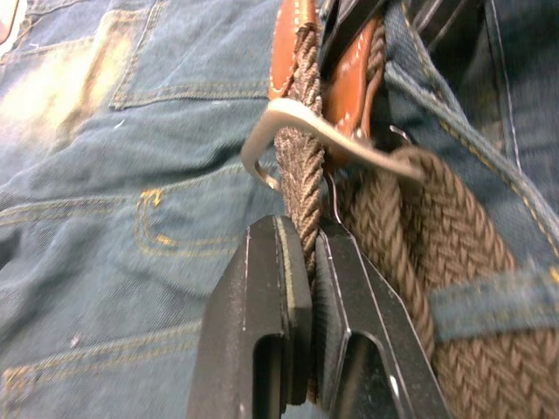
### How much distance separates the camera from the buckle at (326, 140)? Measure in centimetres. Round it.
approximately 8 centimetres

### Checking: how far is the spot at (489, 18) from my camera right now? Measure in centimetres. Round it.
approximately 14 centimetres

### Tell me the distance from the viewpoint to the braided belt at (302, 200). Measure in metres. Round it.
approximately 0.08 metres

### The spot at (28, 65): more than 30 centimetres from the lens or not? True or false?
true

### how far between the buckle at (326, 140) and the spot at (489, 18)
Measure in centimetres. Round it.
approximately 11 centimetres

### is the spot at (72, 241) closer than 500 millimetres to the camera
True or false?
true

